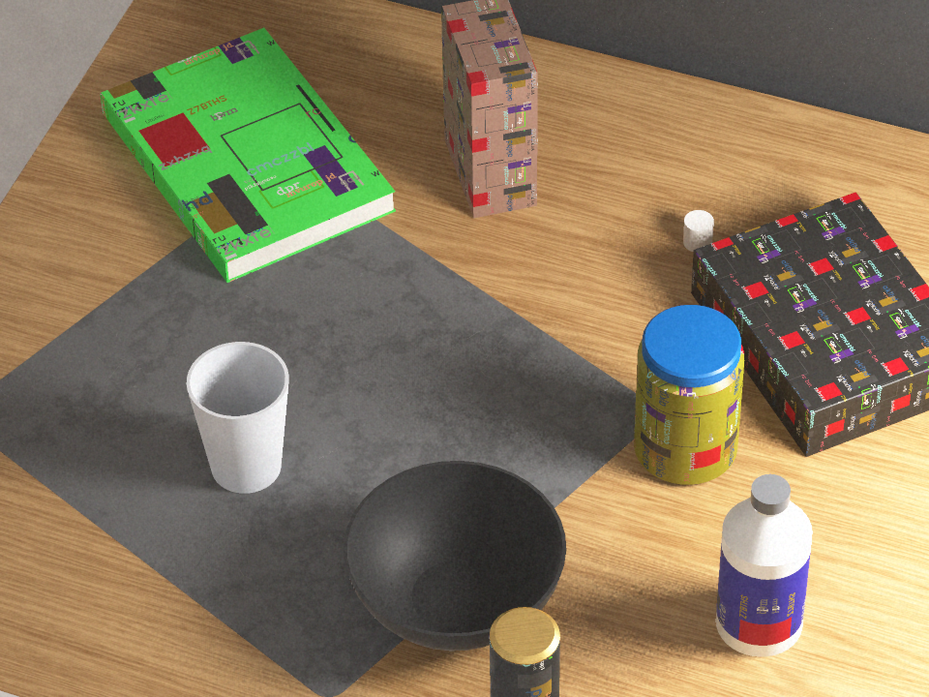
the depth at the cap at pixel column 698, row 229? 2.88 m
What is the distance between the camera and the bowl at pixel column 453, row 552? 2.67 m
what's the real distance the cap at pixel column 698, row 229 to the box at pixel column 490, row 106 0.22 m
